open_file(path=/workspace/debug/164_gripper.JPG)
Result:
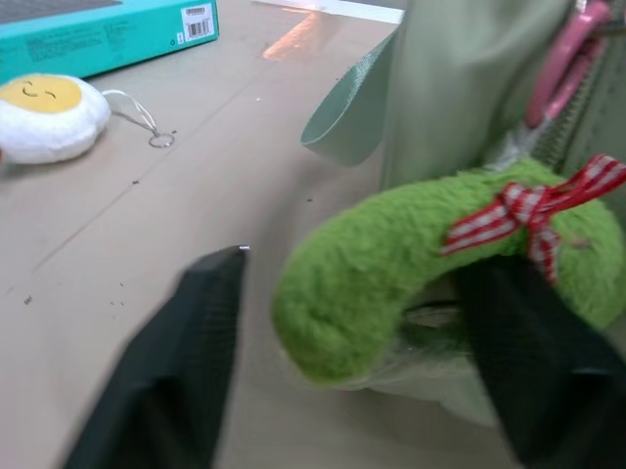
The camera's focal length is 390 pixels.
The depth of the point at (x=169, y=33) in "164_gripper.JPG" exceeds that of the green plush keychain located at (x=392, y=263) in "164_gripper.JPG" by 327 millimeters.
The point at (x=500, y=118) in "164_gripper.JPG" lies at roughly 87 millimeters from the camera.
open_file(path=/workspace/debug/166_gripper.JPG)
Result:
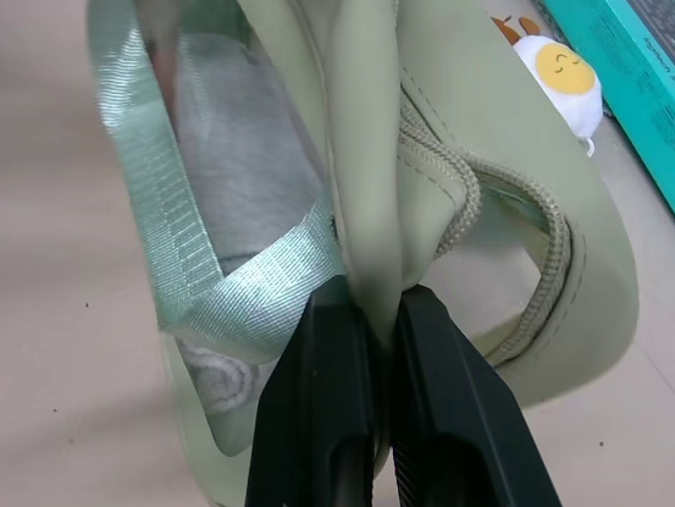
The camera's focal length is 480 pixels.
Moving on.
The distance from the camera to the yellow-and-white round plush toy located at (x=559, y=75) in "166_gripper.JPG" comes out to 356 millimeters.
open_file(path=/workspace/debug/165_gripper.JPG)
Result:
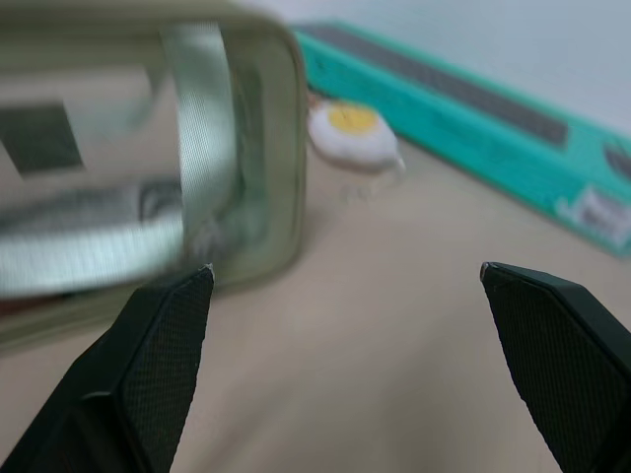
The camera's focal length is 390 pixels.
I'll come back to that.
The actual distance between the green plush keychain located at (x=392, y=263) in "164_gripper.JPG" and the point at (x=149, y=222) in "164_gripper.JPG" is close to 190 millimeters.
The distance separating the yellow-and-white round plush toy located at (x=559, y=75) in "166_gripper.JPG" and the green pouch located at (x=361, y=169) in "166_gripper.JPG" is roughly 342 millimeters.
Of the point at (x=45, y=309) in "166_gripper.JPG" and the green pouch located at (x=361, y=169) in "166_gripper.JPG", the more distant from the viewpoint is the point at (x=45, y=309) in "166_gripper.JPG".
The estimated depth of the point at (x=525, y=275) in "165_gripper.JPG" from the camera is 84 millimeters.
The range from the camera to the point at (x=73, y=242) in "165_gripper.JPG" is 180 millimeters.
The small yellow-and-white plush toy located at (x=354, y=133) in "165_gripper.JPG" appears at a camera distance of 357 millimeters.
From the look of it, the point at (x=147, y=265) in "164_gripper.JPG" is 203 millimeters from the camera.
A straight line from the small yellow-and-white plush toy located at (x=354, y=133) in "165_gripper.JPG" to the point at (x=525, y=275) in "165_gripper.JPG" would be 291 millimeters long.
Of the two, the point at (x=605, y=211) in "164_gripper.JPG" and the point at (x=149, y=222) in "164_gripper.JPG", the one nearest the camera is the point at (x=605, y=211) in "164_gripper.JPG".
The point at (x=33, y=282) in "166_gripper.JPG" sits 207 millimeters from the camera.
